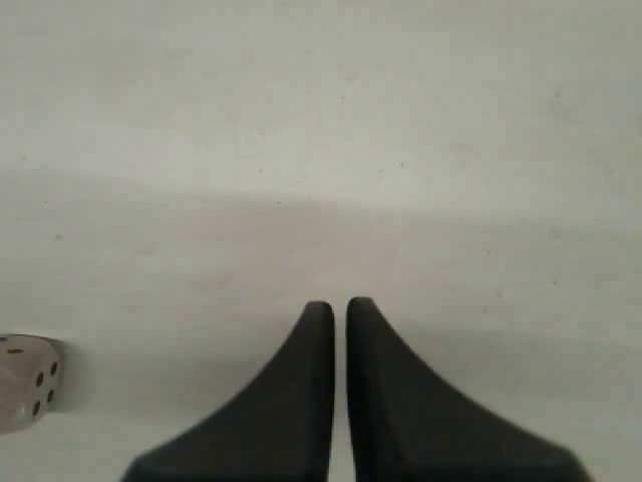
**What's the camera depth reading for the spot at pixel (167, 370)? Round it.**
approximately 8 inches

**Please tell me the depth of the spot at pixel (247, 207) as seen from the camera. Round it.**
approximately 8 inches

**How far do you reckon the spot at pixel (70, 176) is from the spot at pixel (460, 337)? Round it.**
approximately 7 inches

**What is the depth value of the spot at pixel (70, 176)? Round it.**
approximately 8 inches

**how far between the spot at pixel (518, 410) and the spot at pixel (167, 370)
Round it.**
approximately 6 inches

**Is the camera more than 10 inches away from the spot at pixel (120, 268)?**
no

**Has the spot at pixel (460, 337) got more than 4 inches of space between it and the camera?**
yes

